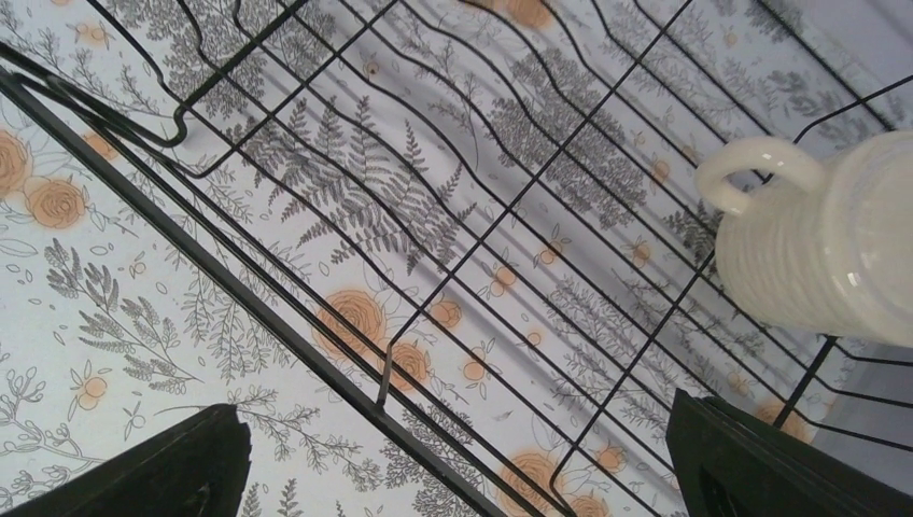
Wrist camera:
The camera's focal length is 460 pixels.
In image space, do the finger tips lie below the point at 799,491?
No.

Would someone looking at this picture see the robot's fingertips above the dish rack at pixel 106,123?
No.

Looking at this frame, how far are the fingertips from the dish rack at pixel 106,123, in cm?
28.2 cm.

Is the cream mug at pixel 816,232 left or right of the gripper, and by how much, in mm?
160 mm to the right.

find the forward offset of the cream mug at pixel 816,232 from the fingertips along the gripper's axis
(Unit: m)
0.130 m.

